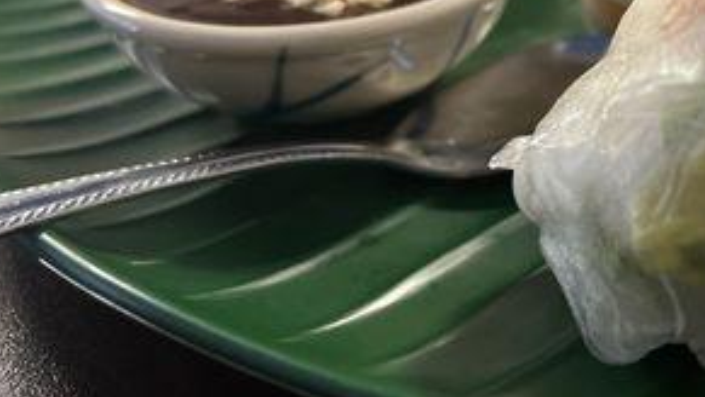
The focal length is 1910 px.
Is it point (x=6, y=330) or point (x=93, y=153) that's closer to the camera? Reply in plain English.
Point (x=6, y=330), by the look of it.
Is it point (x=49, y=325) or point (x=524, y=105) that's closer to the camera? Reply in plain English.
Point (x=49, y=325), by the look of it.
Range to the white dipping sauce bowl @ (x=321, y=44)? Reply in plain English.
Roughly 330 millimeters from the viewpoint.
